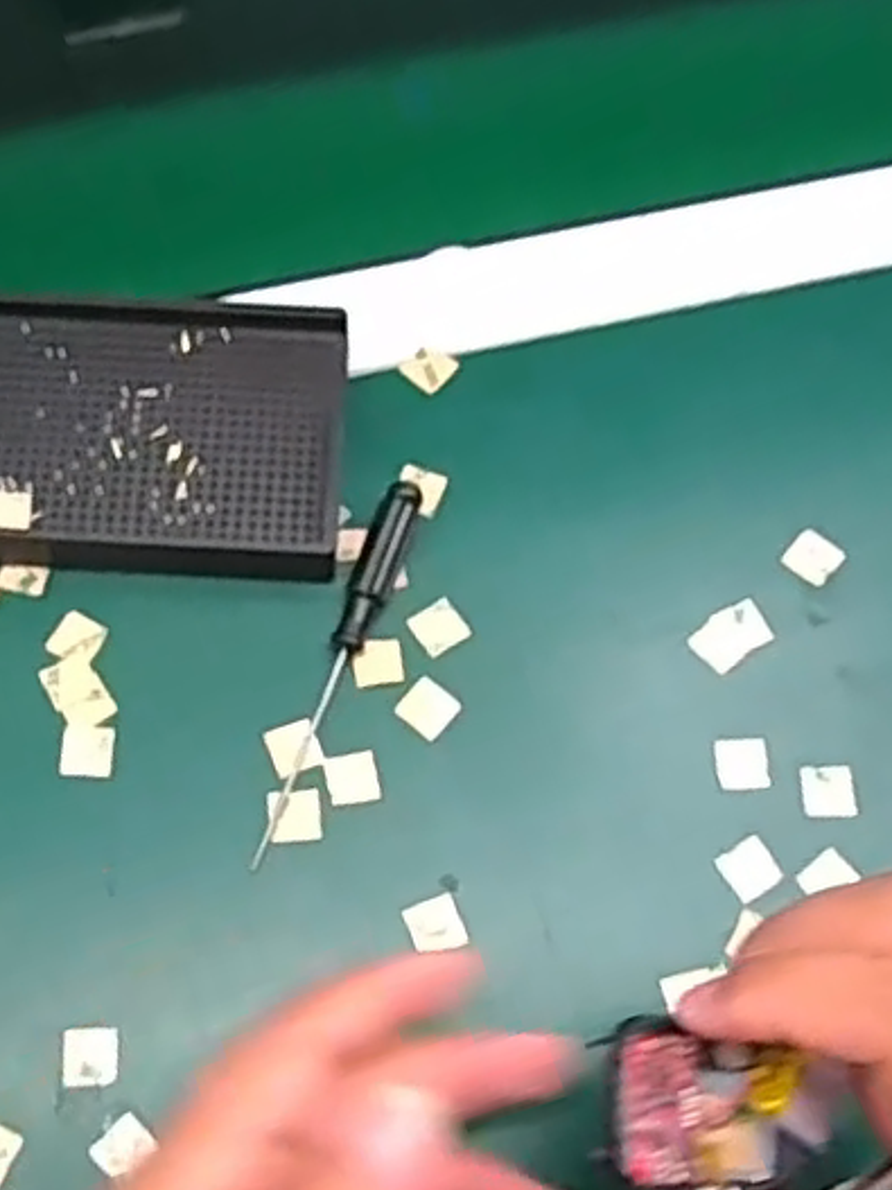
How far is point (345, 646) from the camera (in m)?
0.393
